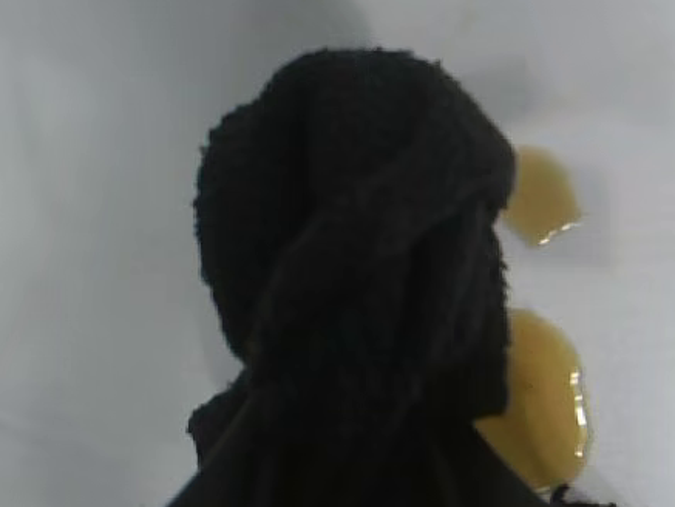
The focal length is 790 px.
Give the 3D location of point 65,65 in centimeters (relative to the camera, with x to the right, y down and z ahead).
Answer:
(-7.1, -4.9, 20.7)

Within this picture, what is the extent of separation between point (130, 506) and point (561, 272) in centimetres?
13.3

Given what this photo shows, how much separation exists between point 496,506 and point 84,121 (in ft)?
0.53

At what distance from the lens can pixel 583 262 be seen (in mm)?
184

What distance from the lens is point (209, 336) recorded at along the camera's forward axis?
21.1cm

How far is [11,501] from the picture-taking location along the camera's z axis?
0.755ft

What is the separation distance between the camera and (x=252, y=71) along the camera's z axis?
0.20 meters

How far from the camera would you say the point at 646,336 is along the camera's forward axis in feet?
0.60

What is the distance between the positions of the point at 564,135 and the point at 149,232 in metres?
0.11

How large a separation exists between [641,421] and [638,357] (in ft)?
0.05

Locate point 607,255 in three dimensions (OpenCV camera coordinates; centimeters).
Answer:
(6.2, 0.0, 18.2)

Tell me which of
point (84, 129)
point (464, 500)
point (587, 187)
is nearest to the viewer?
point (464, 500)

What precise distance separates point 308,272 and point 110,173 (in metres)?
0.14

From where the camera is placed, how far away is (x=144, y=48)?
202 millimetres

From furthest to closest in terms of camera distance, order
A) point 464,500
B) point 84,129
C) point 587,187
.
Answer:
point 84,129, point 587,187, point 464,500

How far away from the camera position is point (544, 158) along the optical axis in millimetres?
183

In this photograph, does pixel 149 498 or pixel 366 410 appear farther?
pixel 149 498

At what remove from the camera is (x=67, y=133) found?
210 mm

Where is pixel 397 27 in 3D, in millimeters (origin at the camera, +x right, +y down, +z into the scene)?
(14, -54, 187)

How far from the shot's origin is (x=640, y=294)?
0.597ft

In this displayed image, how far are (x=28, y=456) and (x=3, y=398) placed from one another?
0.02m

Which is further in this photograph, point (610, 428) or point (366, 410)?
point (610, 428)
